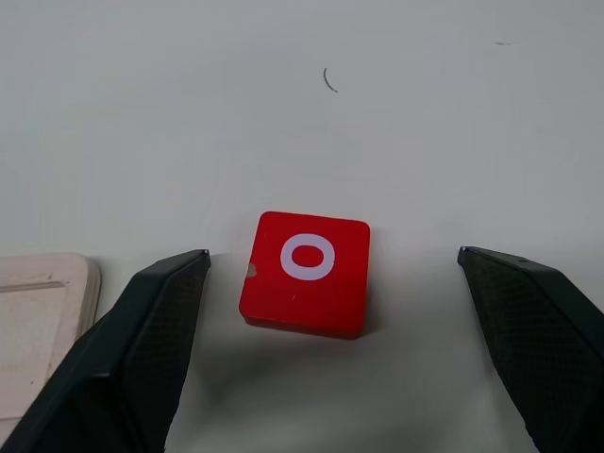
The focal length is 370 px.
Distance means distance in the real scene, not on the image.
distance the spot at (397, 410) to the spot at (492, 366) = 2.9 cm.
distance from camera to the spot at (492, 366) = 10.2 cm.
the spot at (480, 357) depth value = 10.3 cm.
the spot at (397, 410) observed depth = 9.7 cm.
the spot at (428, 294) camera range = 11.3 cm.
